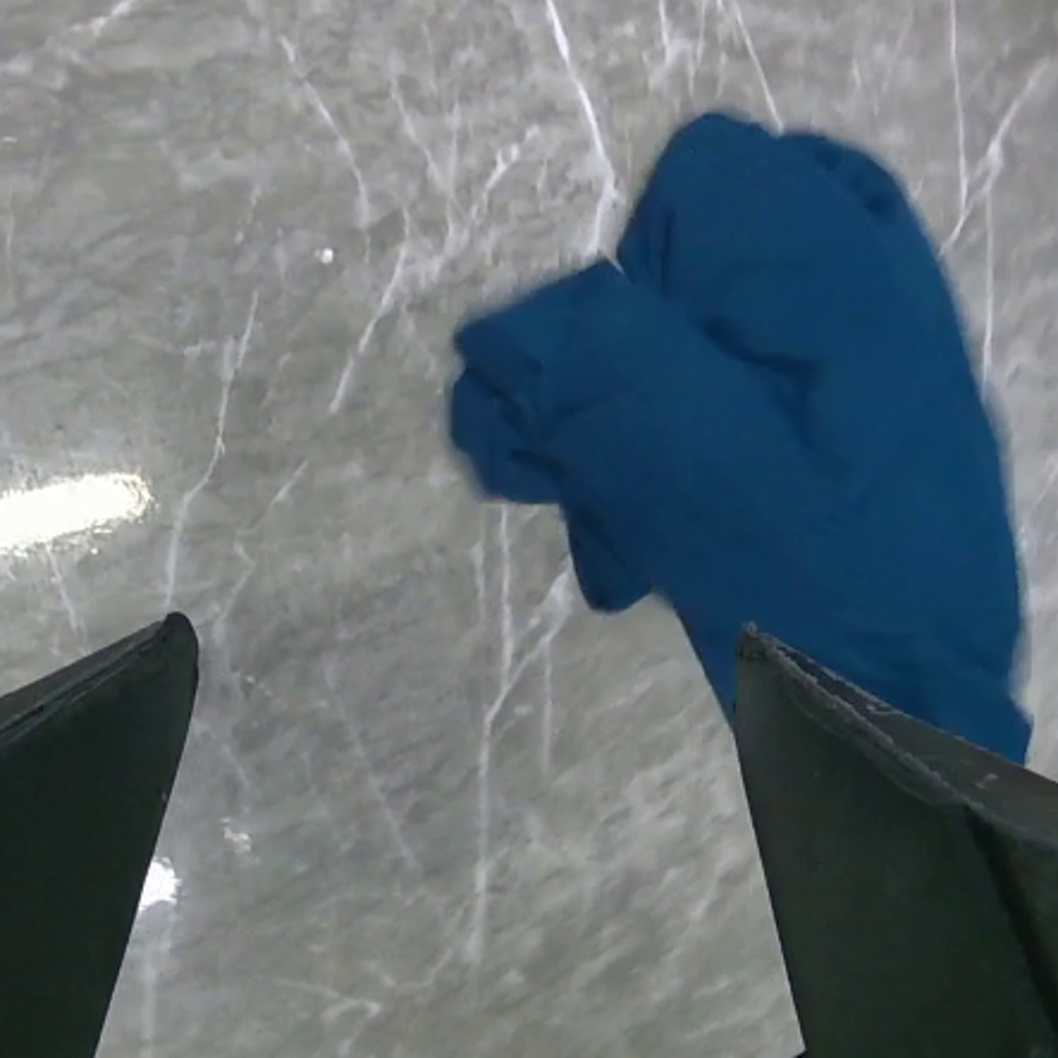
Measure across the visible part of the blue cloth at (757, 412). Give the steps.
Actual size ≈ 31.6 cm
Edge pixels: (616, 255), (1014, 700)
Apparent size = √((1014 − 616)² + (700 − 255)²) = 597 px
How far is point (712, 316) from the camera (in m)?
0.438
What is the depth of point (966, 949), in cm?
7.5
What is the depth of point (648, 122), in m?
0.458
